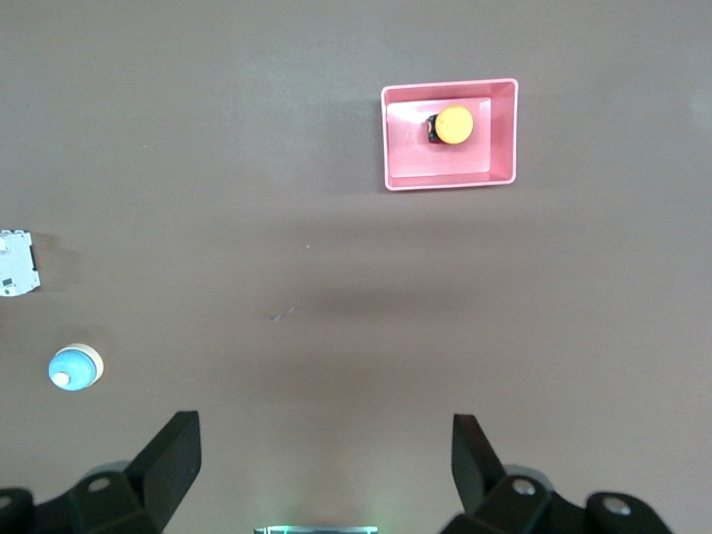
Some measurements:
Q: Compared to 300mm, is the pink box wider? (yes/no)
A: no
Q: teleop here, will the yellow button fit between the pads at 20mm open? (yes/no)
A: no
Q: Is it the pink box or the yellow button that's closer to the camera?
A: It looks like the yellow button is nearer.
